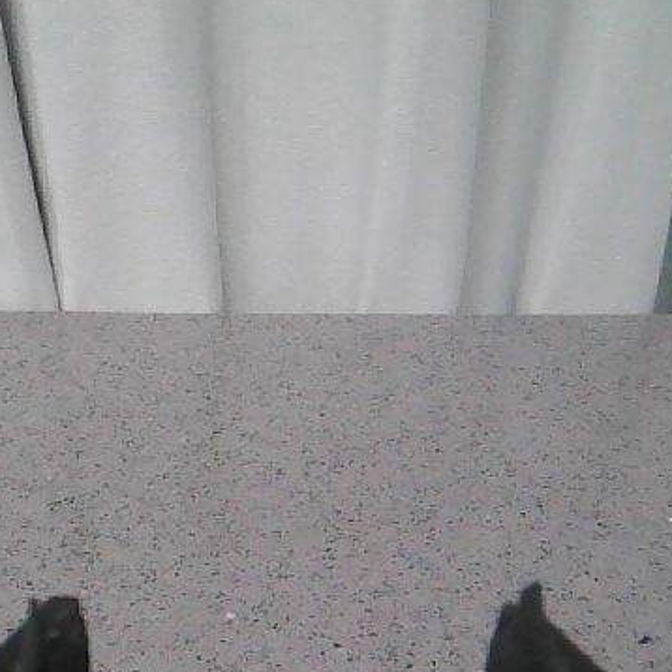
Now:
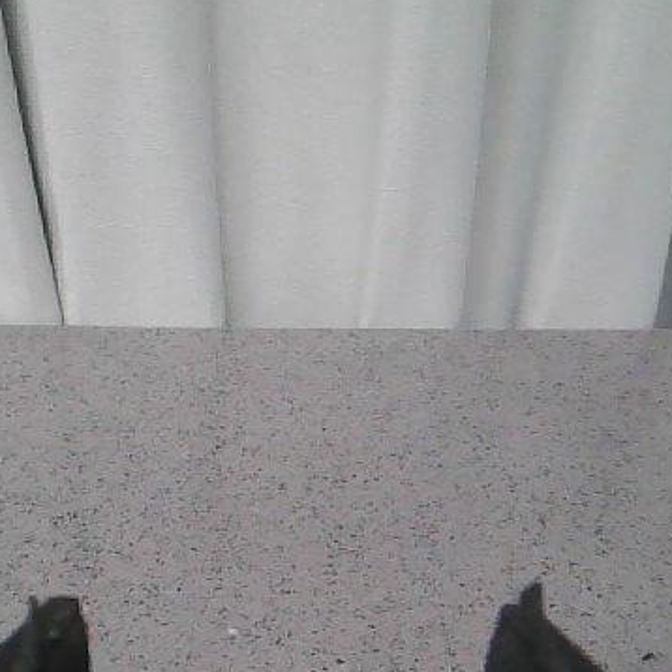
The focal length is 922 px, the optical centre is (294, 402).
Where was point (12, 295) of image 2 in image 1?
[9, 281]
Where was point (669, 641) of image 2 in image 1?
[666, 624]
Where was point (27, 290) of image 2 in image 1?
[23, 275]
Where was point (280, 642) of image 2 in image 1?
[277, 627]
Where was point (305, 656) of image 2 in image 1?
[302, 640]
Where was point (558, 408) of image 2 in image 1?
[556, 393]
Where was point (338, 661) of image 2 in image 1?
[336, 645]
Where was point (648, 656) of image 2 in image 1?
[645, 639]
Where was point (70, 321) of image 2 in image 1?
[67, 307]
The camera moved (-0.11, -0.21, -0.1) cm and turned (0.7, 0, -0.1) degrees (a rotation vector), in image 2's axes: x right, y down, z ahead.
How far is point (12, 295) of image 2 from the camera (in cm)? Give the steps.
Same point in image 1: (9, 281)
Lens distortion: small
Without the rotation = (9, 281) rotated by (-0.7, 0, 0.1) degrees = (10, 292)
Parallax in y = 292 − 295 = -3 px, too small to triangulate
Depth by eye ≈ 58.9 cm
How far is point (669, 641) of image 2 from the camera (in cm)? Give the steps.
Same point in image 1: (666, 624)
Lens distortion: small
Without the rotation = (666, 624) rotated by (-0.7, 0, 0.1) degrees = (667, 637)
Parallax in y = 637 − 641 = -4 px, too small to triangulate
Depth by eye ≈ 41.2 cm
